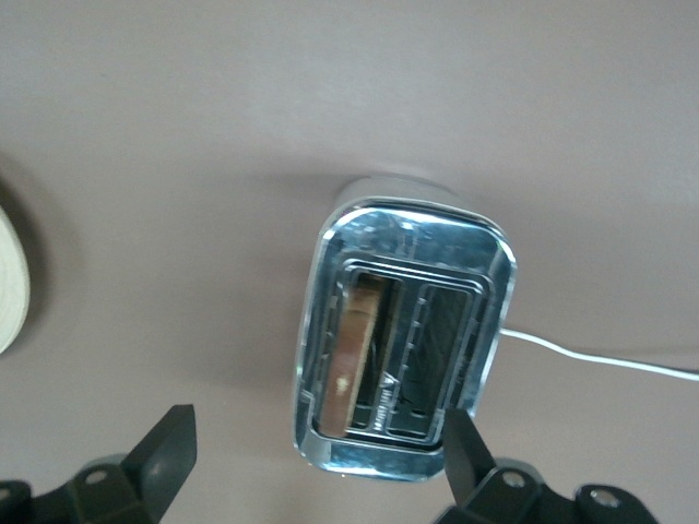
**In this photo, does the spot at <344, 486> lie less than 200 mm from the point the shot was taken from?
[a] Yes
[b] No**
[b] No

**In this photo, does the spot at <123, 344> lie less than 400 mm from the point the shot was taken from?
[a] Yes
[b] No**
[b] No

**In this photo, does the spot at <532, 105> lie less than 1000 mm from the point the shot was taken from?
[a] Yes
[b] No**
[a] Yes

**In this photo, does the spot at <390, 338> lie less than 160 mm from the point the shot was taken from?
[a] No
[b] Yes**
[a] No

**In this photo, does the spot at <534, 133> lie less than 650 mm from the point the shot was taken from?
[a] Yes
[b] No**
[a] Yes

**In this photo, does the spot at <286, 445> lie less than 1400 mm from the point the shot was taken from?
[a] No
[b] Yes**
[b] Yes

